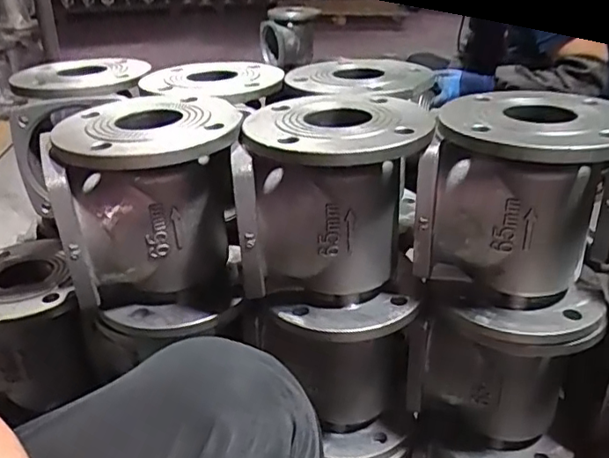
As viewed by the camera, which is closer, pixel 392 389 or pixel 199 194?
pixel 199 194

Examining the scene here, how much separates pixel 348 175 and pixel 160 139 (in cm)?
18.5

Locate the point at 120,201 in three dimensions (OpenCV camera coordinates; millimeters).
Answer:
(-171, -26, 530)

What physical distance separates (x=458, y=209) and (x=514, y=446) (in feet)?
1.018

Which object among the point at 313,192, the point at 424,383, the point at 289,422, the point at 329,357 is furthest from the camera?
the point at 424,383

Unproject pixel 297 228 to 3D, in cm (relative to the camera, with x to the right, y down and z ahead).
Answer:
(-0.7, 0.0, 56.4)

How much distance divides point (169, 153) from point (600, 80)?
1647 mm

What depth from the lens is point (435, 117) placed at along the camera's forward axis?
57.0 centimetres

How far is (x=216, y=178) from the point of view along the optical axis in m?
0.591

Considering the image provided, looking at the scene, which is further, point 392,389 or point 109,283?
point 392,389

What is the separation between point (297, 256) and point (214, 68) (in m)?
0.345

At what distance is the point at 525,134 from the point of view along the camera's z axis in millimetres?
550

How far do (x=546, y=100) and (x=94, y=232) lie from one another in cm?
49.9

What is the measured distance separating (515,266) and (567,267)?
0.177ft

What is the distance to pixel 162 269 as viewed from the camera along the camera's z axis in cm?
58.8

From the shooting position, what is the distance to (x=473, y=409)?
68.2 centimetres

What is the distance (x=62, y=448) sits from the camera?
0.350m

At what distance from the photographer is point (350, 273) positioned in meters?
0.580

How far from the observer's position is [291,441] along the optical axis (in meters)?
0.374

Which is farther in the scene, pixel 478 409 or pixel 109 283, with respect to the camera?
pixel 478 409

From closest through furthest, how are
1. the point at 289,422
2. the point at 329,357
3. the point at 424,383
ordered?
the point at 289,422 → the point at 329,357 → the point at 424,383

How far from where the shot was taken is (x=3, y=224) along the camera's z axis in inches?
77.78

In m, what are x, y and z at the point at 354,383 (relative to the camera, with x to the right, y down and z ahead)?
(0.056, 0.175, 0.648)
